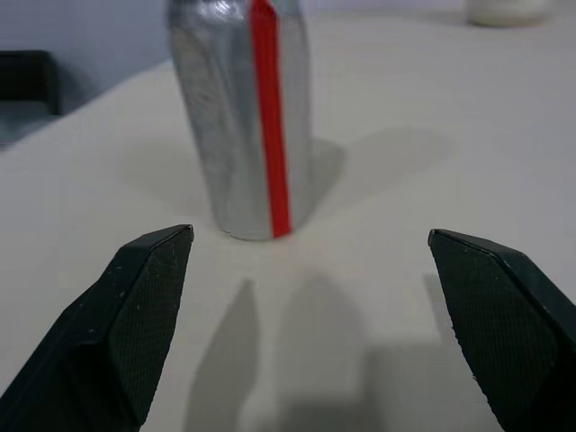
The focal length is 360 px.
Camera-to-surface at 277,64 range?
126 mm
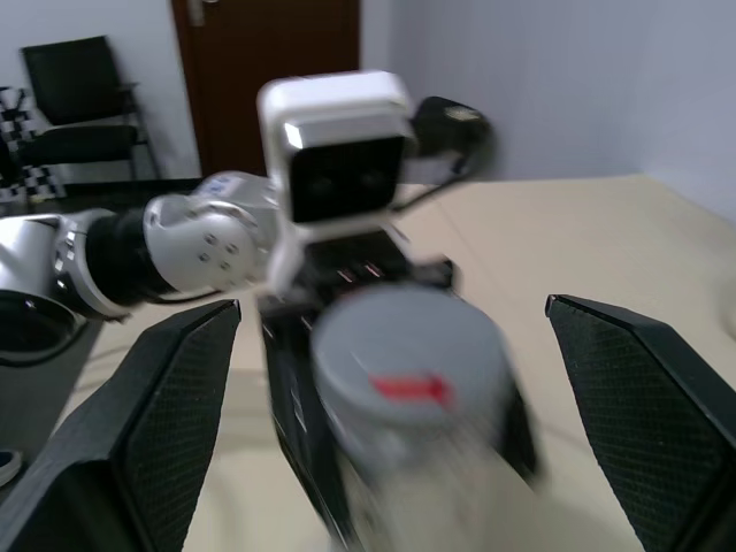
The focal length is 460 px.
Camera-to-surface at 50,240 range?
274 mm
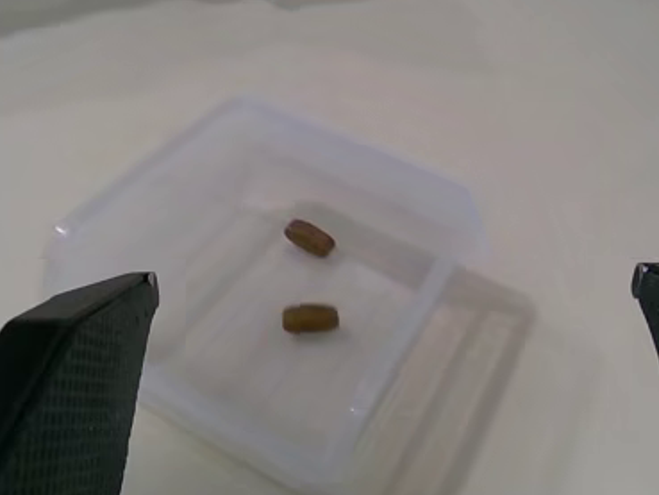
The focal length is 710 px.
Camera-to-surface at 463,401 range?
234 mm
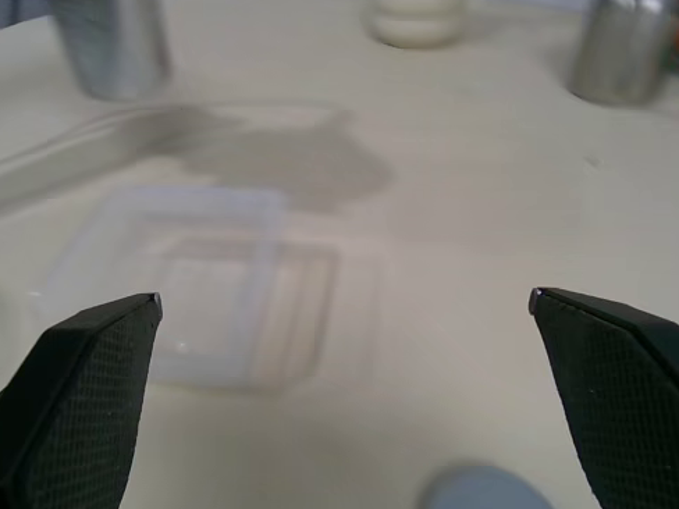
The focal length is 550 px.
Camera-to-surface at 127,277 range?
313 mm
